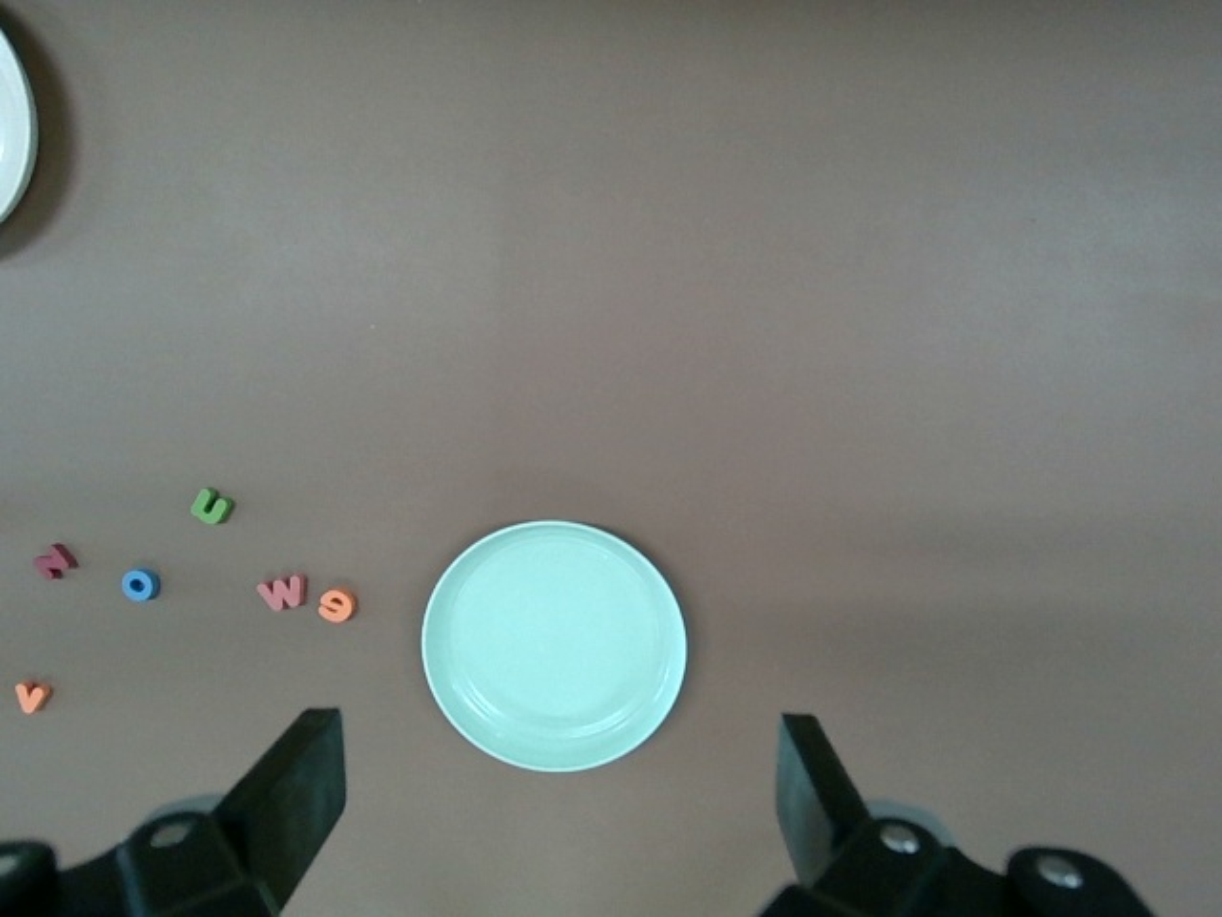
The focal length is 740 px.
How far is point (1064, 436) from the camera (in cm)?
53.4
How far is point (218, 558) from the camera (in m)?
0.578
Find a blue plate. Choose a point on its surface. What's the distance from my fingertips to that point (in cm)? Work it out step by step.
Where the fingertips would meet: pixel (566, 730), depth ≈ 16.4 cm
Blue plate: pixel (554, 640), depth ≈ 56.9 cm
Forward = object depth − fingertip depth = 56.9 − 16.4 = 40.5 cm
Right of the fingertips ≈ -3.6 cm
Down from the fingertips ≈ 7.8 cm
Distance = √(forward² + right² + down²) = √(40.5² + (-3.6)² + 7.8²) = 41.4 cm
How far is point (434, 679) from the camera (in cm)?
55.8
